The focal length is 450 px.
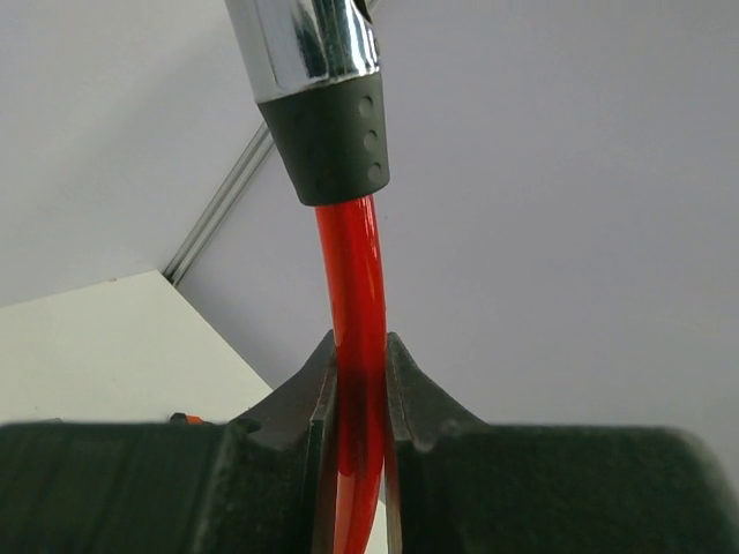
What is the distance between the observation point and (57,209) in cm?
55.2

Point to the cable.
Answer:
[356,290]

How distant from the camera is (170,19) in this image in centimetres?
46.9

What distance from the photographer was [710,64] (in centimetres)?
58.4

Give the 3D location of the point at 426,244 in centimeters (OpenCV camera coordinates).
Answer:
(9.1, -6.6, 75.5)

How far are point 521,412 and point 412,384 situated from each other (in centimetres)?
74.4

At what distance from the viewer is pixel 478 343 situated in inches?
30.11

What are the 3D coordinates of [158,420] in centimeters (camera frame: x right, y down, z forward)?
(-30.9, 19.9, 64.4)

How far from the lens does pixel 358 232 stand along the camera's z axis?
90mm

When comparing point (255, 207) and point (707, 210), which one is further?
point (255, 207)

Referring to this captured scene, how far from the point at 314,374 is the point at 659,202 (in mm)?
695

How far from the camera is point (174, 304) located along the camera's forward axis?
32.92 inches

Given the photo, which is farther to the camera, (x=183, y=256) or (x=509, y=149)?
(x=183, y=256)

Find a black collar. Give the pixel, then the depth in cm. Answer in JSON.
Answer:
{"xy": [329, 115], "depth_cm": 7.5}

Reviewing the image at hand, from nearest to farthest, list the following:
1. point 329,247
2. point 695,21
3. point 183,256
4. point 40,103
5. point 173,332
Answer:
1. point 329,247
2. point 40,103
3. point 695,21
4. point 173,332
5. point 183,256

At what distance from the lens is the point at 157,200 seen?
0.704 m

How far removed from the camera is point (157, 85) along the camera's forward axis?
1.726 feet

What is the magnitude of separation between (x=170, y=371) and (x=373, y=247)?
2.366 ft

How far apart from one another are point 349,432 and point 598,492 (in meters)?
0.085
